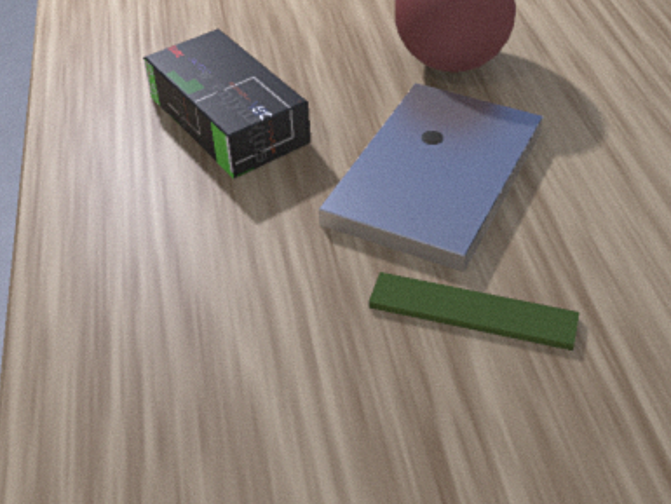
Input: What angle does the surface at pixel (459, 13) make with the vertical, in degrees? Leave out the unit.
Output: 29
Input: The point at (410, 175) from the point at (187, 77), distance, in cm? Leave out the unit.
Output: 10.9
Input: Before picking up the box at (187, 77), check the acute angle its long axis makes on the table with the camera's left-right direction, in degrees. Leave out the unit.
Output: 54
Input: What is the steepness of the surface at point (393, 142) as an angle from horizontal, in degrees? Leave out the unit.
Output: 0
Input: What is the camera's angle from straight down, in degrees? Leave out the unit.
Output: 45
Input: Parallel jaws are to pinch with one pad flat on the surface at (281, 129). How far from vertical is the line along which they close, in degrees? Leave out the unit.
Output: 90
